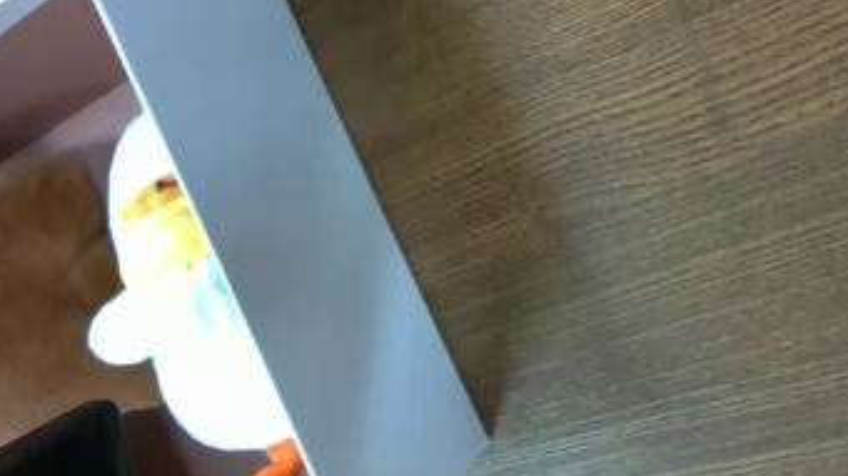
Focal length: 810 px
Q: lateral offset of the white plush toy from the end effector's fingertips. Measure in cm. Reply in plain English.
Laterally, the white plush toy lies away from the gripper tips by 11.3 cm to the left.
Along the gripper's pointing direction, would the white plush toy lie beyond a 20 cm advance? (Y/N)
N
